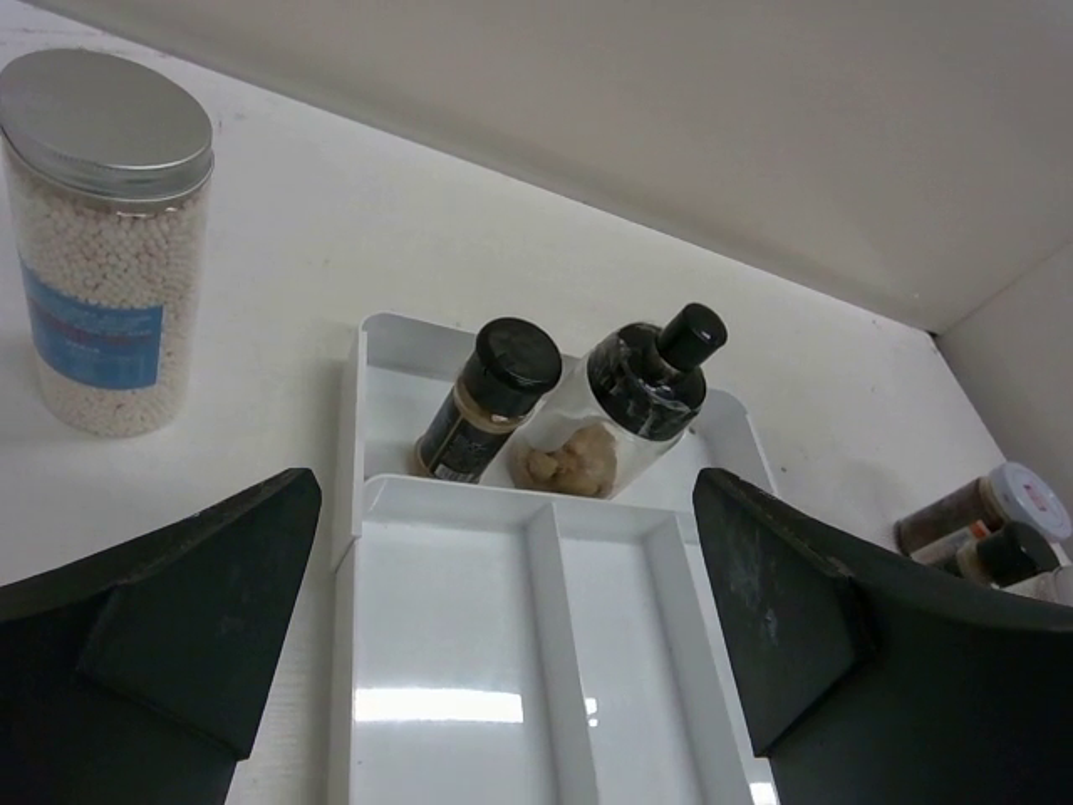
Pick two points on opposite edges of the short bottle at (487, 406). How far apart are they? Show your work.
Real size ~ 3.5 cm
Opposite edges: (453, 387), (520, 425)
Size in pixels = sqrt((520 - 453)**2 + (425 - 387)**2) = 77 px
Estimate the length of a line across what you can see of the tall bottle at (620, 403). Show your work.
Real size ~ 6.2 cm
Opposite edges: (580, 362), (667, 450)
Size in pixels = sqrt((667 - 580)**2 + (450 - 362)**2) = 124 px
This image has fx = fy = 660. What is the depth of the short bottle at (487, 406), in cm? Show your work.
Depth = focal length * real size / size in pixels = 660 * 3.5 / 77 = 30.0 cm
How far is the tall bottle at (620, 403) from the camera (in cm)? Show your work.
Depth = focal length * real size / size in pixels = 660 * 6.2 / 124 = 33.0 cm
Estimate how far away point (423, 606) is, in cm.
31.0
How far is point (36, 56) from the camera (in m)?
0.202
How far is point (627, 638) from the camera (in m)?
0.350
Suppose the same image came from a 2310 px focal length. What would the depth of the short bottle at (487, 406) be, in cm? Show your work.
Depth = focal length * real size / size in pixels = 2310 * 3.5 / 77 = 105.0 cm
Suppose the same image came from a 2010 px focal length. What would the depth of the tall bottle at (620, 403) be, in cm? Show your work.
Depth = focal length * real size / size in pixels = 2010 * 6.2 / 124 = 100.5 cm
